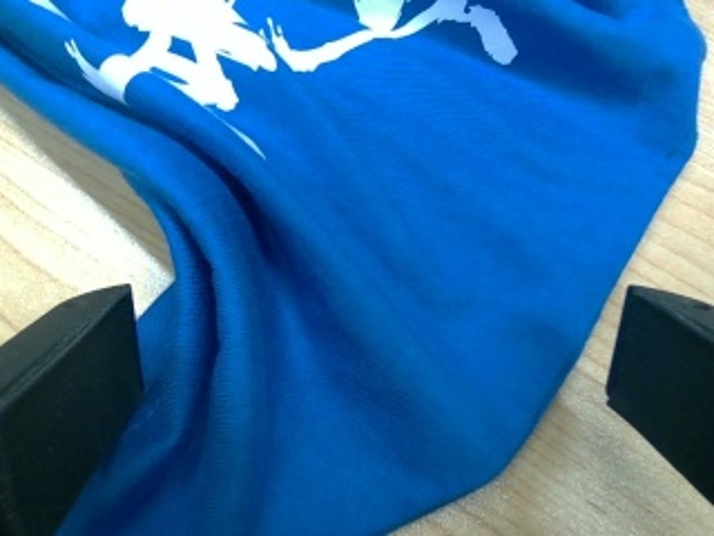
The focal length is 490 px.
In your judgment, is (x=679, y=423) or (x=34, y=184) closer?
(x=679, y=423)

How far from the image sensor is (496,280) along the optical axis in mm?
116

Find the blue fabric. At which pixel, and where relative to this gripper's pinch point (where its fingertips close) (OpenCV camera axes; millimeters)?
[416,278], offset (11, -4, 1)

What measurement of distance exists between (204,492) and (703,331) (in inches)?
3.24

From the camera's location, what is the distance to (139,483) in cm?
7.6

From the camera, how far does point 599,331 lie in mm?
116

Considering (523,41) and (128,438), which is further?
(523,41)

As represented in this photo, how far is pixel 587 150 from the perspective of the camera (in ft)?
0.436

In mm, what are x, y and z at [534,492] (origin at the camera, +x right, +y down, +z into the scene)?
(36, 45, 100)

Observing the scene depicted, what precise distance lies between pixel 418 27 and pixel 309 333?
0.097m

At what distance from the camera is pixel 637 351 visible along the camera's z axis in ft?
0.276

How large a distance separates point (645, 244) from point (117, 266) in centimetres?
13.0

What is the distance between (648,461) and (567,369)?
24 mm

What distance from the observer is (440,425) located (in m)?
0.101

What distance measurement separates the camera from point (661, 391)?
80 mm

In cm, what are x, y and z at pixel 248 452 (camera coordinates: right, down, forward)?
(-1.9, 3.3, 8.6)

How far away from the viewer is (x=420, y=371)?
0.334ft

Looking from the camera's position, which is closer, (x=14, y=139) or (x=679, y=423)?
(x=679, y=423)
